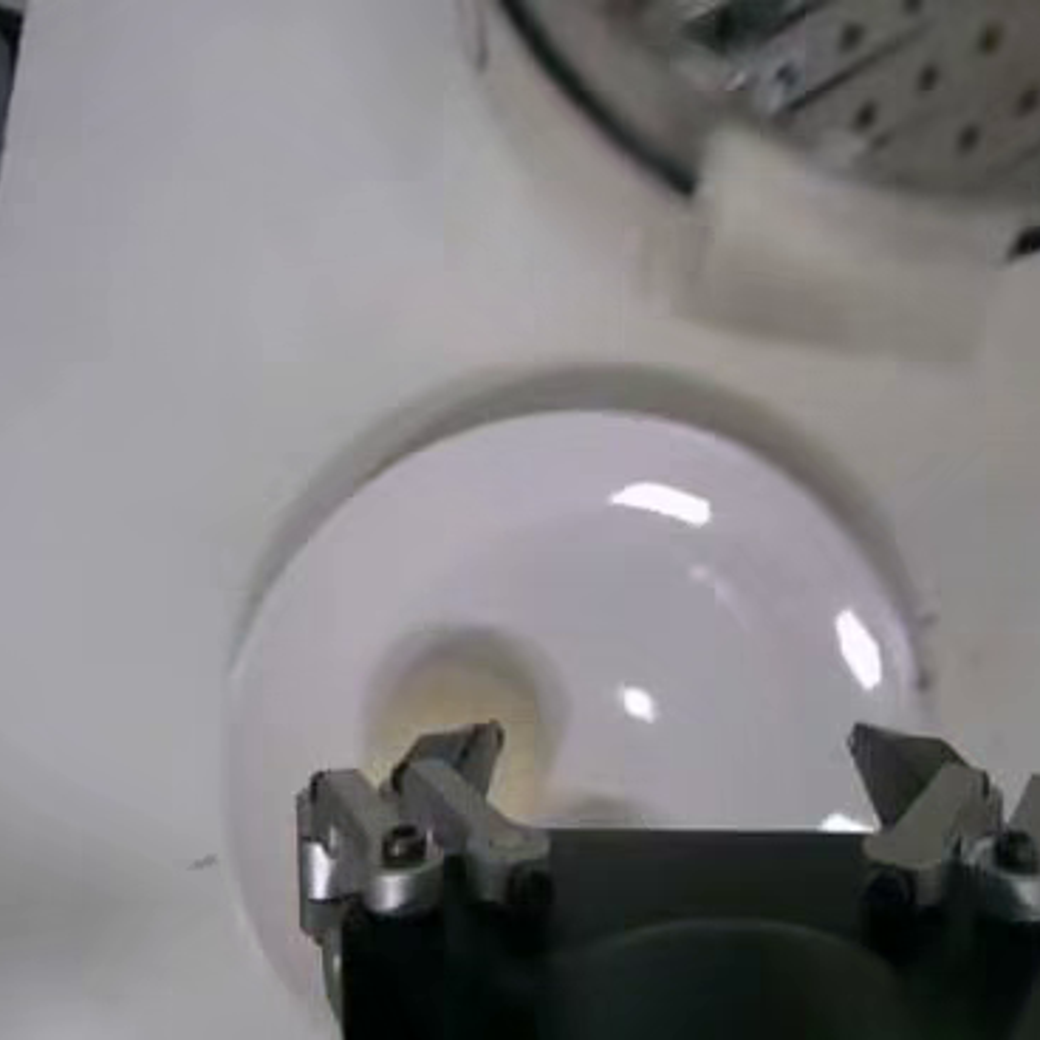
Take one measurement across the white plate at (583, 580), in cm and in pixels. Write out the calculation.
Physical span ≈ 29.3 cm
Edge pixels: (227, 769), (870, 562)
Span in the image = sqrt((870 - 227)^2 + (769 - 562)^2) = 675 px
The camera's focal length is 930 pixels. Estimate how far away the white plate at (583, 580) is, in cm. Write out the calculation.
Distance = focal length * physical span / span in the image = 930 * 29.3 / 675 = 40.4 cm
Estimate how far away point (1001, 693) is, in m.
0.452
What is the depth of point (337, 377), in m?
0.401
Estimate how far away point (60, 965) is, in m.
0.396
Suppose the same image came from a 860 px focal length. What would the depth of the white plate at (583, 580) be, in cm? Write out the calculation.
Distance = focal length * physical span / span in the image = 860 * 29.3 / 675 = 37.3 cm
